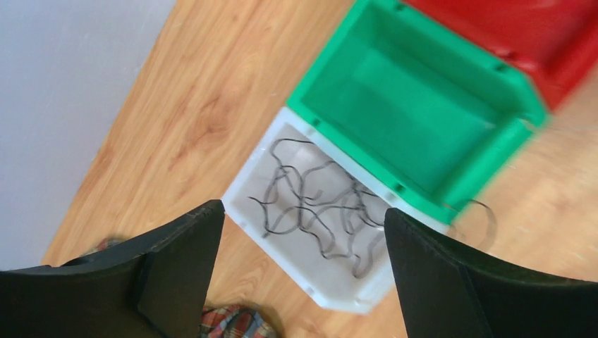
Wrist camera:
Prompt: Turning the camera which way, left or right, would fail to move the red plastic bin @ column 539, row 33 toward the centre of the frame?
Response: Left.

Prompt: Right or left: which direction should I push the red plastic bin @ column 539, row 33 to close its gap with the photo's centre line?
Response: Left.

